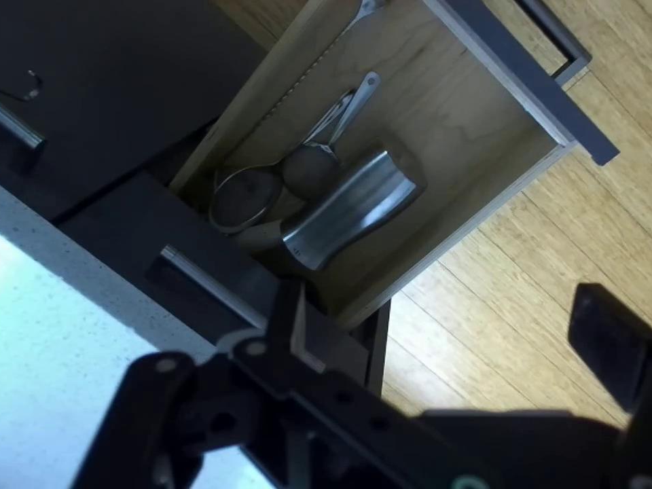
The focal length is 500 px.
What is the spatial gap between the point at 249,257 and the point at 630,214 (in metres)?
0.970

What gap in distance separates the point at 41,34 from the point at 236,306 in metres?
0.342

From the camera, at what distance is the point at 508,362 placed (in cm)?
136.5

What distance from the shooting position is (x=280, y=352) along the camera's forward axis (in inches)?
4.52

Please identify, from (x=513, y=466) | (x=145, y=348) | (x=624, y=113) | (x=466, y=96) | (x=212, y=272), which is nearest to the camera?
(x=513, y=466)

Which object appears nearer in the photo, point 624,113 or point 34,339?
point 34,339

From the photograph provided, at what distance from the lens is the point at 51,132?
435mm

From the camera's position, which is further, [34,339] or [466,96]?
[466,96]

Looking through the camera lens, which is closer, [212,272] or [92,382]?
[92,382]

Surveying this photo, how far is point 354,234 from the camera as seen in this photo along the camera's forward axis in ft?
1.841

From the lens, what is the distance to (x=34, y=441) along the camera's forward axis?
434 mm

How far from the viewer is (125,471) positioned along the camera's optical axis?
0.081 m

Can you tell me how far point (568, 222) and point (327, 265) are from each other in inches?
31.01

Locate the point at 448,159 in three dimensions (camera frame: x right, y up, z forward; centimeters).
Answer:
(14.0, 9.7, 56.6)

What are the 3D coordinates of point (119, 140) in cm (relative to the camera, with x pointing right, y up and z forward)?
(-20.3, 10.3, 49.9)

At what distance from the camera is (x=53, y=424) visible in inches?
16.45

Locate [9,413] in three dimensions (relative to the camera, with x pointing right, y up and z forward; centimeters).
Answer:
(-26.1, -14.0, 42.0)

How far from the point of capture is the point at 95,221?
16.27 inches

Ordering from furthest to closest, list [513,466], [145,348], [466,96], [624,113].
[624,113]
[466,96]
[145,348]
[513,466]

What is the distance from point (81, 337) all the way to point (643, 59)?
1110mm

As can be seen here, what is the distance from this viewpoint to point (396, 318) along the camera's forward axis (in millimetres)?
1357

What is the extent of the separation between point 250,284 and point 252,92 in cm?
18.9

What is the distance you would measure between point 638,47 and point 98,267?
107.4cm
